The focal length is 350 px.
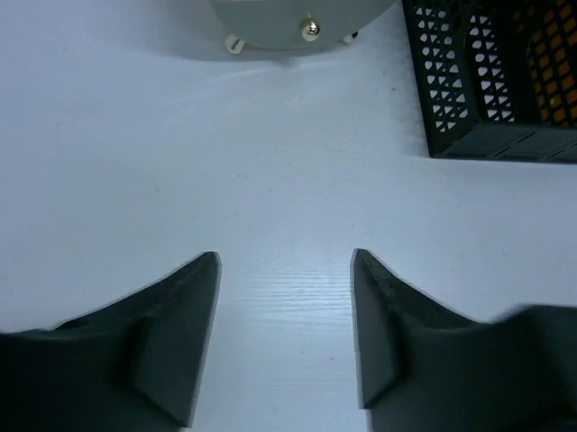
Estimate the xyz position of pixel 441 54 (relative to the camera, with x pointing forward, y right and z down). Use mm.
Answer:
(437, 188, -209)

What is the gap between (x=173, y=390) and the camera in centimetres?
9.5

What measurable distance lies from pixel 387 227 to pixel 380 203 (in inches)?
1.12

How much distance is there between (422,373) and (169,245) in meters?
0.319

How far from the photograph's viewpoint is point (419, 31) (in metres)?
0.479

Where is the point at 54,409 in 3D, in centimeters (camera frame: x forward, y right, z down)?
(5.0, -3.4, 2.7)

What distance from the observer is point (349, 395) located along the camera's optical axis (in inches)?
13.61

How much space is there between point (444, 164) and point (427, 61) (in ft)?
0.474

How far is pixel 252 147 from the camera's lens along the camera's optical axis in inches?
15.62

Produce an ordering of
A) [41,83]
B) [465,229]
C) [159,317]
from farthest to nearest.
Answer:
[465,229] → [41,83] → [159,317]

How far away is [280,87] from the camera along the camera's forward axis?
426 millimetres

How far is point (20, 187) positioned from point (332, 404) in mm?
368

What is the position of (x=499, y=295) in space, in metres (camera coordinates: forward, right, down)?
(0.411, 0.246, 0.088)

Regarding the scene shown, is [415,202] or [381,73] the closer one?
[415,202]

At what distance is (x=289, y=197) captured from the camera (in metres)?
0.389

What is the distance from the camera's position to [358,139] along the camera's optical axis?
0.428 metres

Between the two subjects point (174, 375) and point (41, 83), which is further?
point (41, 83)

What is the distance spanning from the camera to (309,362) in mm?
346

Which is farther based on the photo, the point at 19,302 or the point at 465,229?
the point at 465,229

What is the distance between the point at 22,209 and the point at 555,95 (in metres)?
0.642

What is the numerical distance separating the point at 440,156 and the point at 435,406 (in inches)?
16.74

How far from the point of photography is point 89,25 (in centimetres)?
39.7

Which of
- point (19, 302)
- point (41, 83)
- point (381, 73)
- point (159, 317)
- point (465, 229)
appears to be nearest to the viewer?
point (159, 317)
